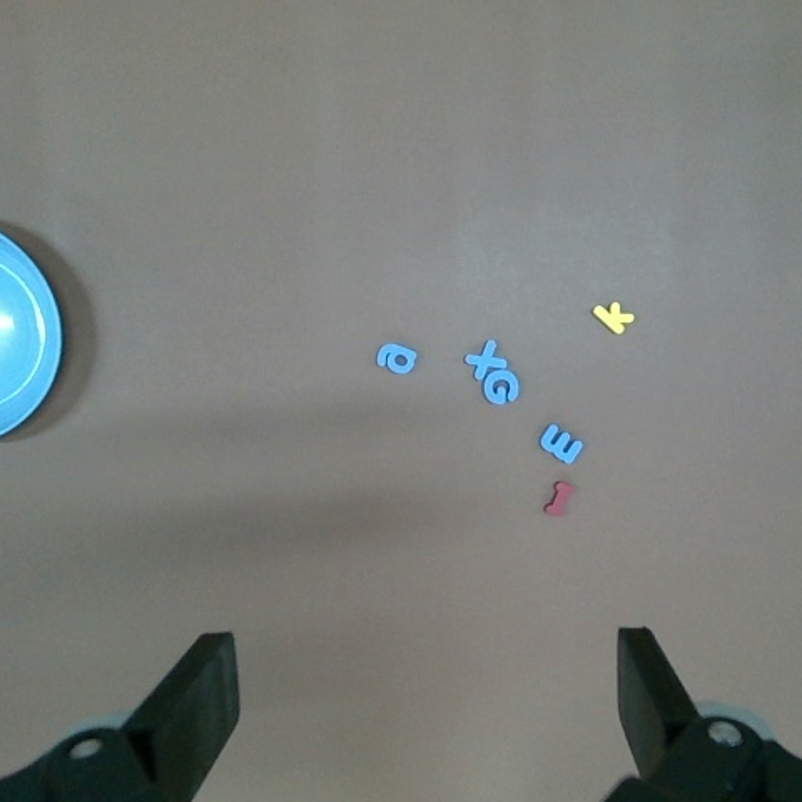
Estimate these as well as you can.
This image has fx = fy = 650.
Distance from the jaw tips to the blue letter at (562, 446) along the approach axis? Write numbers in words.
Forty-three centimetres
In this wrist-cam shot, is the blue letter at (562, 446) right of the fingers? True or false?
True
